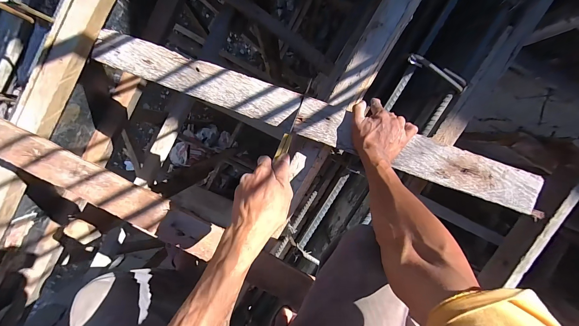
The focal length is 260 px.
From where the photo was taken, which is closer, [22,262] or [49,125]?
[49,125]

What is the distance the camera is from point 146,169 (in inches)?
37.75

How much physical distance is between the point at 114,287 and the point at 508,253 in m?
0.917

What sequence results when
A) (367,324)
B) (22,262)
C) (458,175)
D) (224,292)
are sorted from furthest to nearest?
(22,262), (458,175), (367,324), (224,292)

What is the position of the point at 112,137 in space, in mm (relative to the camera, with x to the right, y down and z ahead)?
(-531, -76, 780)

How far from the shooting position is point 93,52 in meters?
0.538

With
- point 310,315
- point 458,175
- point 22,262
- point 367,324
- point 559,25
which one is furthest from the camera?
point 22,262

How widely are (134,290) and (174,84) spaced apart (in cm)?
41.1

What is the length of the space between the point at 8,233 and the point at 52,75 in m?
0.443

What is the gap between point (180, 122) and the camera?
92.6cm

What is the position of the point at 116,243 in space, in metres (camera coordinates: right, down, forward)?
(-0.656, 0.307, 0.991)

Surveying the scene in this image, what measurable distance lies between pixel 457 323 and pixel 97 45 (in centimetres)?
71.9

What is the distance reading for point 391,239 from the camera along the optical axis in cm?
30.2

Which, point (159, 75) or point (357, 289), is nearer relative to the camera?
point (357, 289)

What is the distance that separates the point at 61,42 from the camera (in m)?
0.492

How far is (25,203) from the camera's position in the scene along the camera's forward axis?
656 mm

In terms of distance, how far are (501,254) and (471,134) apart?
0.498m

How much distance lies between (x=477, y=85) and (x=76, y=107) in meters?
0.934

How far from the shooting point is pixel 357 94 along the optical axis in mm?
544

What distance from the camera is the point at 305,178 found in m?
0.565

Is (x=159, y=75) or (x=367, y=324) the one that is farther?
(x=159, y=75)

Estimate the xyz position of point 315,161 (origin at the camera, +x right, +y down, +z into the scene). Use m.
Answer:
(0.056, -0.002, 0.561)

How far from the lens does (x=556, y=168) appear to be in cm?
68.8
